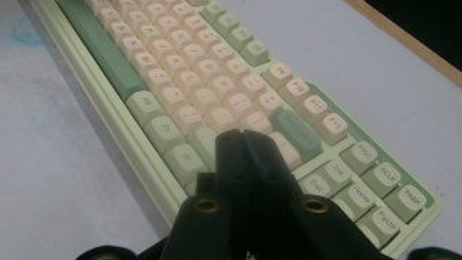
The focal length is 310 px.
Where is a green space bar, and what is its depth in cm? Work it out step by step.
Location: (118, 71)
Endpoints: (90, 51), (110, 36)
Apparent size = √((110 − 90)² + (51 − 36)²) = 25 px
Real size ≈ 1.8 cm
Depth = focal length × real size ÷ apparent size = 310 × 1.8 ÷ 25 = 22.3 cm
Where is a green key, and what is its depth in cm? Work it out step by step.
Location: (287, 122)
Endpoints: (280, 114), (315, 154)
Apparent size = √((315 − 280)² + (154 − 114)²) = 53 px
Real size ≈ 3.5 cm
Depth = focal length × real size ÷ apparent size = 310 × 3.5 ÷ 53 = 20.5 cm
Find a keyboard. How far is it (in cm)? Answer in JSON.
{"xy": [184, 78], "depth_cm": 21.4}
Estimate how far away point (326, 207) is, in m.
0.07
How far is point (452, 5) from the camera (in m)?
1.40
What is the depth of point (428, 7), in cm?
148.7
